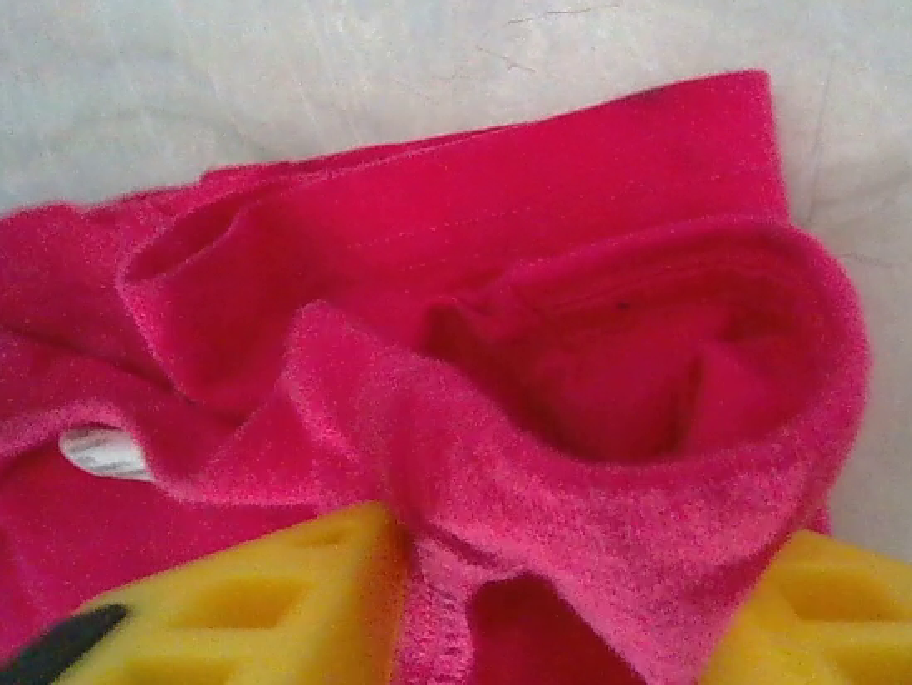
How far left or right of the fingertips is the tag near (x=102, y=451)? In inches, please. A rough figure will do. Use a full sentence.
The TCP must translate sideways to align with the tag near (x=102, y=451), by 4 inches left.
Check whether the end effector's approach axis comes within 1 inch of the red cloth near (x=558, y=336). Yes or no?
Yes.
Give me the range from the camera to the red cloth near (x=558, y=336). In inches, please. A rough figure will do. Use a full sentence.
The camera sees the red cloth near (x=558, y=336) at a depth of 5 inches.
